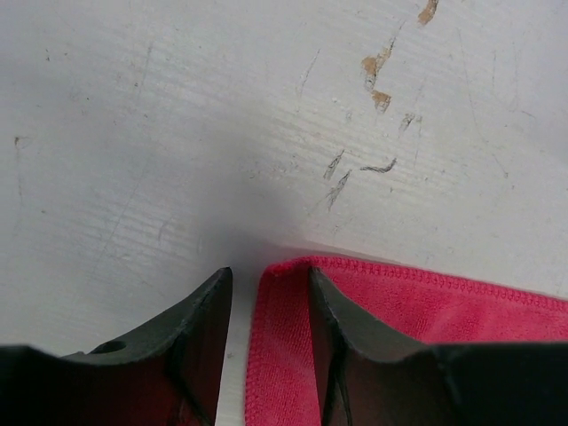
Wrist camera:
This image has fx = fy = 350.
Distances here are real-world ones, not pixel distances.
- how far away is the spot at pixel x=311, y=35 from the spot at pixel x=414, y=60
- 4.4 centimeters
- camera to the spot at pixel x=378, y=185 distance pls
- 15.1 centimeters
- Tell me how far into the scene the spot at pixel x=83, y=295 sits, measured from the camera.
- 14.5 centimeters
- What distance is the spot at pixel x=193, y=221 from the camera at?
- 14.4 centimeters
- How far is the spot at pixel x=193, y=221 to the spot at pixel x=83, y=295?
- 5.6 centimeters
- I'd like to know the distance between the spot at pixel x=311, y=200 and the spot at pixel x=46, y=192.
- 10.6 centimeters
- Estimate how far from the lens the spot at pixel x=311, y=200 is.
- 14.8 centimeters
